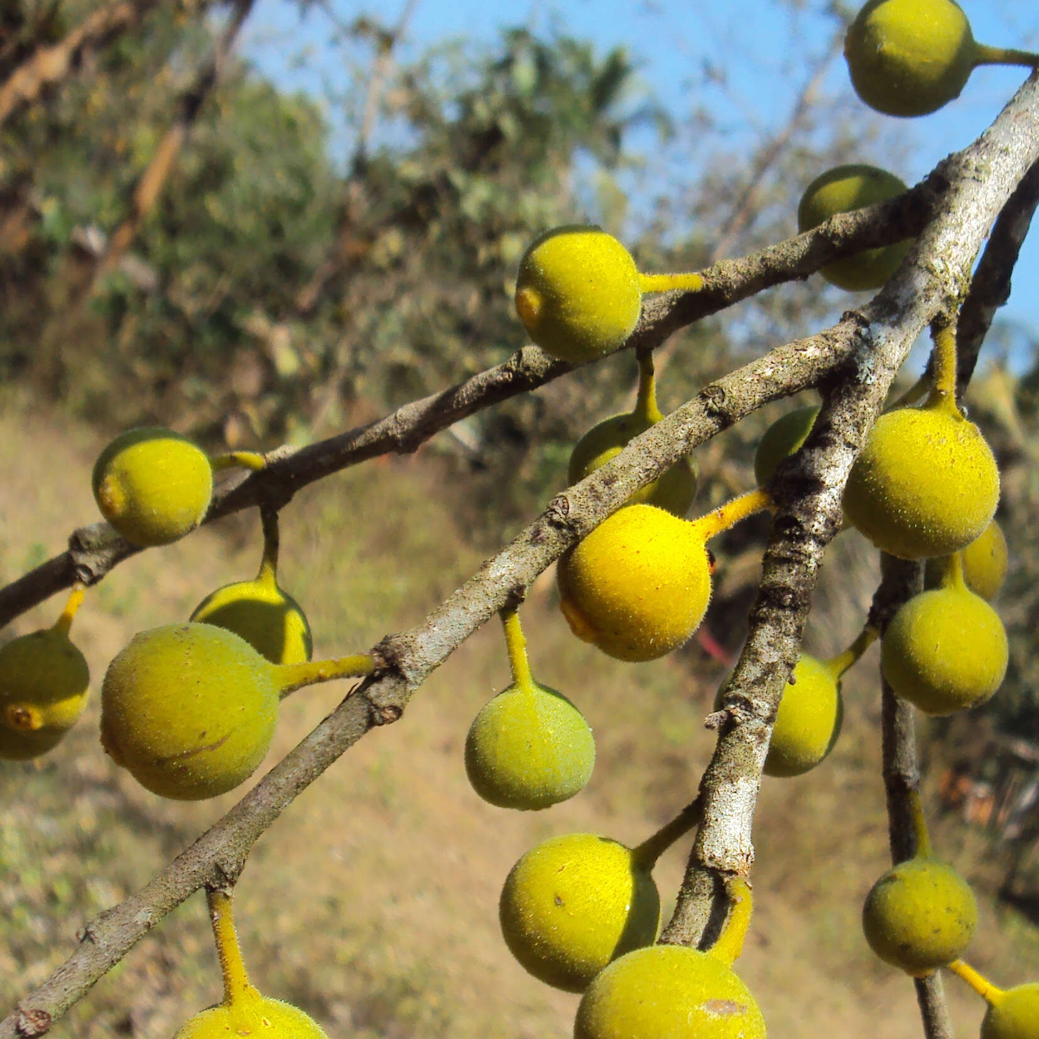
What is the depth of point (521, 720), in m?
0.189
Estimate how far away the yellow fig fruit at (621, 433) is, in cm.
20.5
